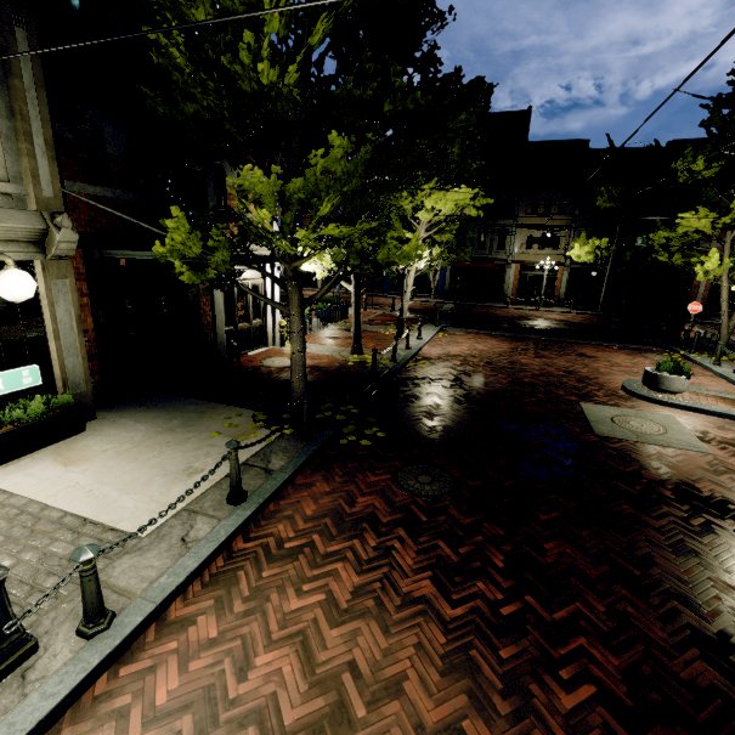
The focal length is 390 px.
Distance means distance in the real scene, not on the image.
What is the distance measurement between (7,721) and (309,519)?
3044mm

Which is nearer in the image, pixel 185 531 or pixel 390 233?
pixel 185 531

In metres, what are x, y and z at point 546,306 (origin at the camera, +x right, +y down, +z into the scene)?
(13.91, -4.73, 30.15)

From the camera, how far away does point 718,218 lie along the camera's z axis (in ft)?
42.4

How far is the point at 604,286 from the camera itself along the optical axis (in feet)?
90.7

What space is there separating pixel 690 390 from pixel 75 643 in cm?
1389

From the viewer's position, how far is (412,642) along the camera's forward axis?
3626 millimetres

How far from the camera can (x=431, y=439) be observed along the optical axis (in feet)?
25.1

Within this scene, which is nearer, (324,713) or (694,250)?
(324,713)

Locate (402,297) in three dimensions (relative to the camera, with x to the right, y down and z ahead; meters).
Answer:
(1.44, -2.88, 15.81)

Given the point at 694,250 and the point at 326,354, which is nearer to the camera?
the point at 326,354

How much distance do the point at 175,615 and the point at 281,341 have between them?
34.6ft

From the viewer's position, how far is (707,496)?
612 cm

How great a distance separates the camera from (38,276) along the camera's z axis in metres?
6.43

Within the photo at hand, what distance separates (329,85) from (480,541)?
778 centimetres

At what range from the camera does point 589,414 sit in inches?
361

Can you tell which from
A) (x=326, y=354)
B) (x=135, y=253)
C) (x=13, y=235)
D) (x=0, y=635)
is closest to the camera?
(x=0, y=635)

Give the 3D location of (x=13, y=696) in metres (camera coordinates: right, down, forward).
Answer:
(-2.65, 2.46, 2.95)

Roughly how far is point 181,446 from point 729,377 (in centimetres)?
1580

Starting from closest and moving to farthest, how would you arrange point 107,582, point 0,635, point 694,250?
point 0,635 < point 107,582 < point 694,250

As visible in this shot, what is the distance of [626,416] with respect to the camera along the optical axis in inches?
361

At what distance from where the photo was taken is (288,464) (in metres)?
6.24

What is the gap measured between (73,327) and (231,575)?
5572 millimetres
